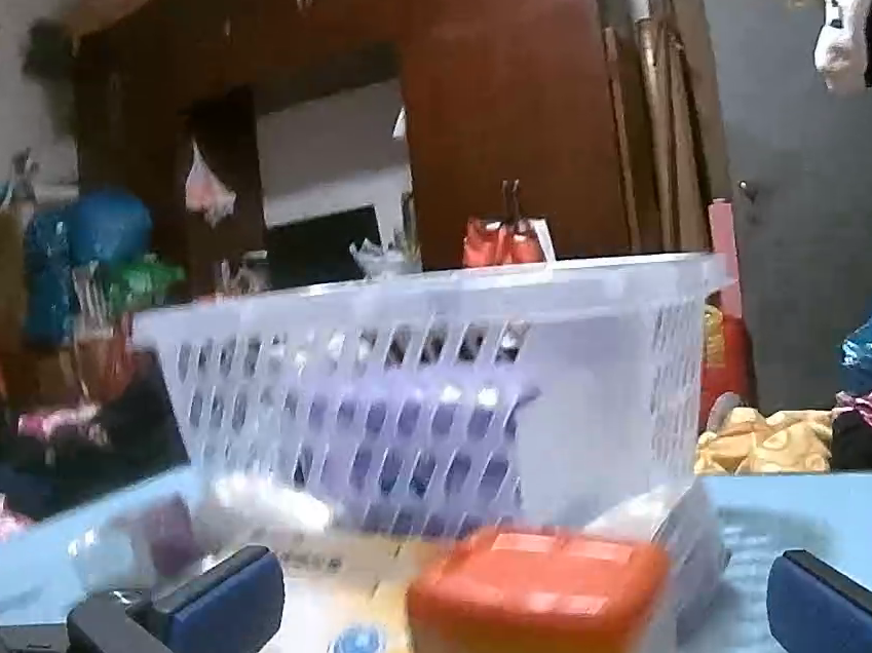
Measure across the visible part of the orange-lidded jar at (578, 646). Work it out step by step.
Real span ≈ 5.1 cm
Opposite edges: (412, 646), (673, 646)
Span in the image = 673 − 412 = 261 px
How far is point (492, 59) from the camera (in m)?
2.53
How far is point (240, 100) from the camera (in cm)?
313.2
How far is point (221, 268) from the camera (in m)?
3.27
